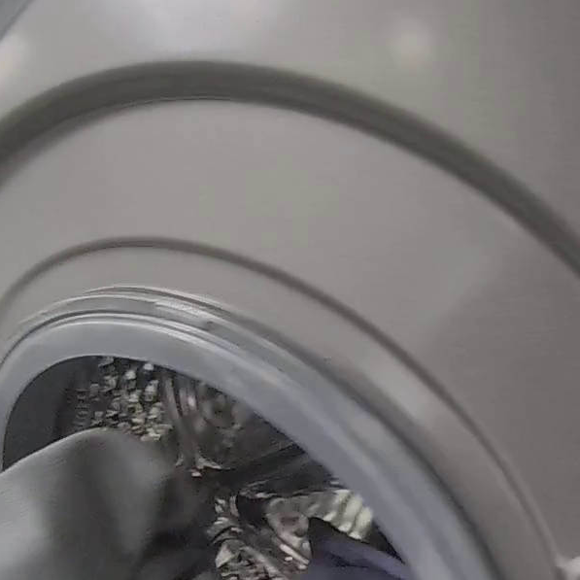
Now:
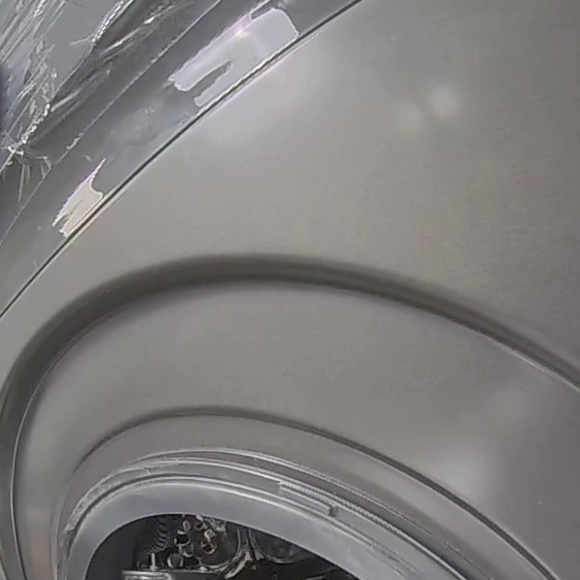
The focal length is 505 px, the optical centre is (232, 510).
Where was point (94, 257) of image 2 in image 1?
out of view
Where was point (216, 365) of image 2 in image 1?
[109, 191]
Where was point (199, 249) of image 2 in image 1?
[87, 69]
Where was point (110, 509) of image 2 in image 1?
[20, 362]
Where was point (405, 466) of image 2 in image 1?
[293, 273]
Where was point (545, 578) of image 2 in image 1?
[444, 388]
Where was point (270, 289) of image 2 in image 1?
[154, 99]
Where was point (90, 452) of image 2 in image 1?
[1, 311]
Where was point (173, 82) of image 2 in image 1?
out of view
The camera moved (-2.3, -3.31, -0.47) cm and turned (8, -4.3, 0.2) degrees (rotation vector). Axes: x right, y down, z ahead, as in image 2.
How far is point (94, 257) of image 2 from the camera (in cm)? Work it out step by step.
Match in image 1: out of view, so can't triangulate
Estimated depth ~ 16.2 cm
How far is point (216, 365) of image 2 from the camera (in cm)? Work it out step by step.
Match in image 1: (109, 191)
Lens distortion: too large to triangulate
Estimated depth ~ 16.3 cm
